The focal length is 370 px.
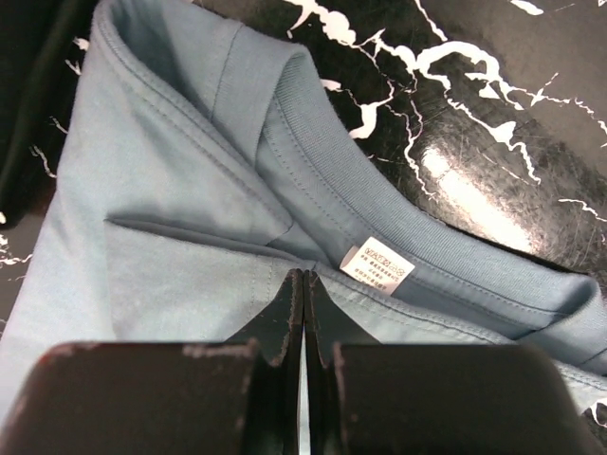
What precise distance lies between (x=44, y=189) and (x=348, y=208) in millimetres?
153

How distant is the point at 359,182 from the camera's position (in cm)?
14.9

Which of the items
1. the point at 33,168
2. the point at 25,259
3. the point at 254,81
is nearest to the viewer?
the point at 254,81

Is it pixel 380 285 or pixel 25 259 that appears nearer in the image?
pixel 380 285

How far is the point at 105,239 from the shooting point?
6.85 inches

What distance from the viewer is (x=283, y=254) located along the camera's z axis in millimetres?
162

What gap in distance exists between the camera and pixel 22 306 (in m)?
0.21

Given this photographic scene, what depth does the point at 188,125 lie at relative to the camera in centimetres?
13.6

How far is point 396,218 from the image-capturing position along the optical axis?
15.2cm

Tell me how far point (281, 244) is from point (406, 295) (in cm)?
5.8

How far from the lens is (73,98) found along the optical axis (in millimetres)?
161

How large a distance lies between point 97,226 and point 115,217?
12mm

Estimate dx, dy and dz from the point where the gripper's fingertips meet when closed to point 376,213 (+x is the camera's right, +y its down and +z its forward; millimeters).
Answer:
(30, -27, 3)

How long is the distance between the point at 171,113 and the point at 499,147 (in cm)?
12.2

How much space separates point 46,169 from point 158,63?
8.9cm

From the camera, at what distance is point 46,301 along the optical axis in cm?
20.6

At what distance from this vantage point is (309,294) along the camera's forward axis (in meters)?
0.12

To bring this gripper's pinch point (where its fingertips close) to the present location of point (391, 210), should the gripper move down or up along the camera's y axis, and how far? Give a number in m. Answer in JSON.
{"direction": "up", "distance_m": 0.028}

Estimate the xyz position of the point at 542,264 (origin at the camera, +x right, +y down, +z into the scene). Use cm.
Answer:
(9.7, 1.4, 15.3)

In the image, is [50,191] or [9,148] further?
[50,191]

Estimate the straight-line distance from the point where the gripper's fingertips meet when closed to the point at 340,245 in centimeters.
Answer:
2.3

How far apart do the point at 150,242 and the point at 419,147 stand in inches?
4.83

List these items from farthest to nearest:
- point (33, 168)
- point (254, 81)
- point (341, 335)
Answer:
point (33, 168), point (254, 81), point (341, 335)

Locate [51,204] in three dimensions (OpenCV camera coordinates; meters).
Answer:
(-0.125, -0.013, 0.180)

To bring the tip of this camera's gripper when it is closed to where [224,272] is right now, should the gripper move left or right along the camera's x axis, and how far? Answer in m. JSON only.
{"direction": "left", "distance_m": 0.035}

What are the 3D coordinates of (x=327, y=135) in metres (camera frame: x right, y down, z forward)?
(0.008, -0.037, 0.144)

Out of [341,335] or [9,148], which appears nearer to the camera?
[341,335]
